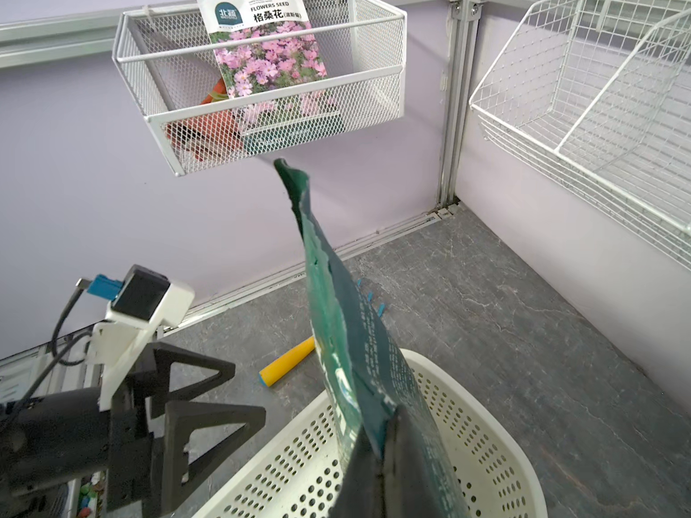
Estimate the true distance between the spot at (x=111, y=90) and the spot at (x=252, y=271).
About 33.1 centimetres.

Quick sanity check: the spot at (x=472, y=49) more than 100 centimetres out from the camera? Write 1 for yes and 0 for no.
0

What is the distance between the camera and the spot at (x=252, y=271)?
About 63.1 centimetres.

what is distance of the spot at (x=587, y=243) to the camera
About 39.5 centimetres.

